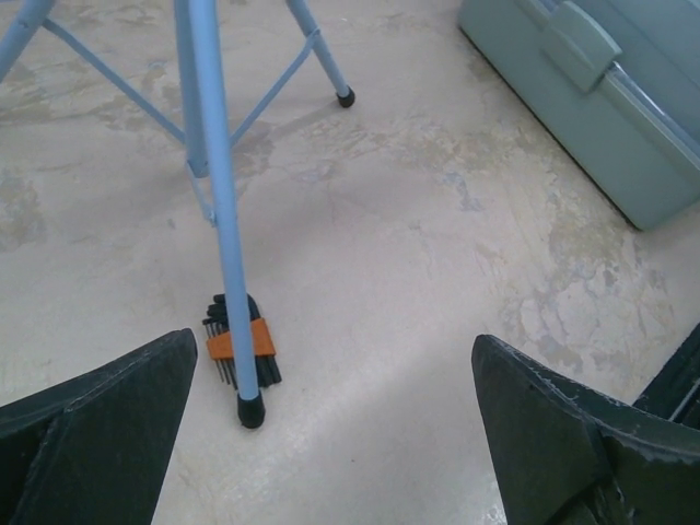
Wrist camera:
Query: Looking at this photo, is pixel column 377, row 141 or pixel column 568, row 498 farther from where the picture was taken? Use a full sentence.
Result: Ranking pixel column 377, row 141 and pixel column 568, row 498 by depth, the farther comes out as pixel column 377, row 141.
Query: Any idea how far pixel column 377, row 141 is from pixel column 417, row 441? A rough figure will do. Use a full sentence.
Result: As the crow flies, pixel column 377, row 141 to pixel column 417, row 441 is 12in.
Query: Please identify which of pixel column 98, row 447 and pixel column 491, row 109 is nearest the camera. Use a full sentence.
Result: Measured from the camera, the closer of pixel column 98, row 447 and pixel column 491, row 109 is pixel column 98, row 447.
